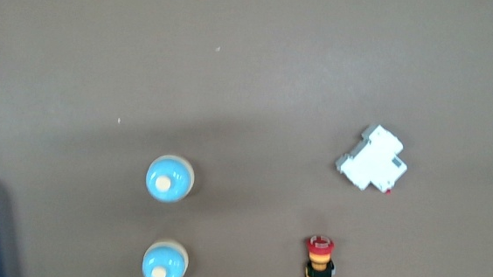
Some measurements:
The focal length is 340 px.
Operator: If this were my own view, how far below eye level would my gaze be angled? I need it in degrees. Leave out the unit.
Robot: 84
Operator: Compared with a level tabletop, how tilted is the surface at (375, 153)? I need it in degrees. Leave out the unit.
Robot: 1
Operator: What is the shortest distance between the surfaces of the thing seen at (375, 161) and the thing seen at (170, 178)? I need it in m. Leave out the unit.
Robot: 0.188
